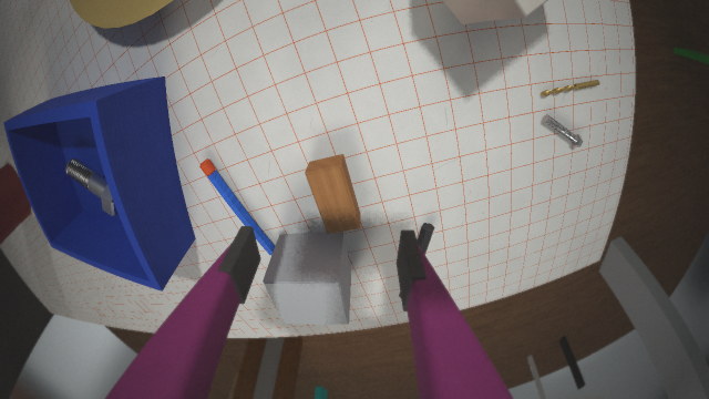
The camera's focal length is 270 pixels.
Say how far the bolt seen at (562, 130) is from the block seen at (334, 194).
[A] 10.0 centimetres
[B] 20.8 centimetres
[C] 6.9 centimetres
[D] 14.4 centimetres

[D]

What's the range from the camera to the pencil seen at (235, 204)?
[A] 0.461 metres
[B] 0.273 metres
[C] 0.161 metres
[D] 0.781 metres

[C]

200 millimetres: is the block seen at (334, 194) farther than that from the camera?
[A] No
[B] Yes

[A]

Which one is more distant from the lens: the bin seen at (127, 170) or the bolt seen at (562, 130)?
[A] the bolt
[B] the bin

[A]

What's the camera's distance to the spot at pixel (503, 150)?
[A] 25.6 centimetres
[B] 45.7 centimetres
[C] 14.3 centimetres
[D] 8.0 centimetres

[C]

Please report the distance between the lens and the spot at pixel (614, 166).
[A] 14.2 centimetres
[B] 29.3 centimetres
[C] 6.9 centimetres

[A]

